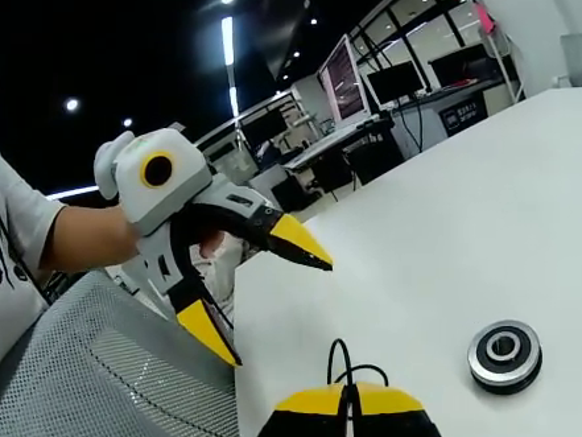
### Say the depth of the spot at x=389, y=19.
3342 millimeters

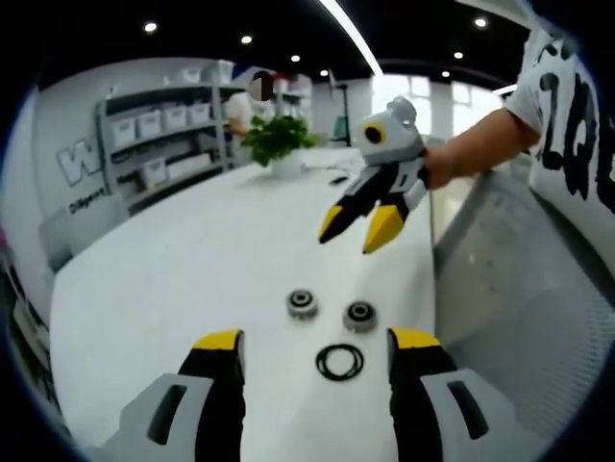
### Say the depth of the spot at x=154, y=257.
394 millimeters

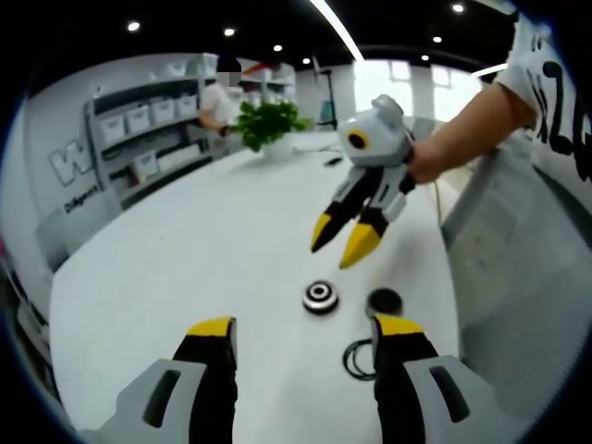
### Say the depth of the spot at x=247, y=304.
231 millimeters

